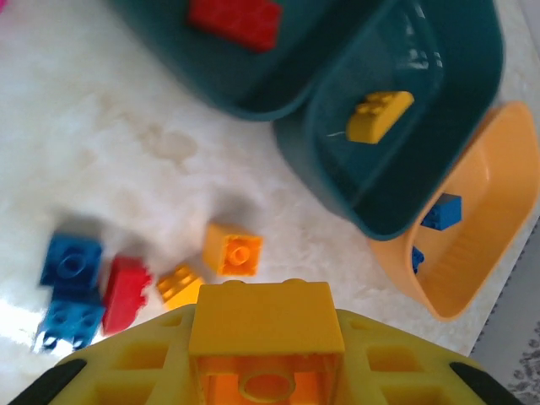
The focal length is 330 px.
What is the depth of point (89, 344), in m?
0.209
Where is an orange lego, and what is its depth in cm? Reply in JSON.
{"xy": [231, 252], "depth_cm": 24.7}
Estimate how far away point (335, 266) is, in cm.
35.7
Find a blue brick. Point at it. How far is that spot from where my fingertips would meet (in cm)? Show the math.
Where the fingertips would meet: at (267, 326), depth ≈ 9.4 cm
Blue brick: at (73, 256), depth ≈ 21.1 cm
Ahead = object depth - fingertip depth = 21.1 - 9.4 = 11.7 cm
Right of the fingertips ≈ -12.3 cm
Down from the fingertips ≈ -0.1 cm
Distance = √(ahead² + right² + down²) = √(11.7² + (-12.3)² + (-0.1)²) = 17.0 cm
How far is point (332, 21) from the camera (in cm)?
27.0
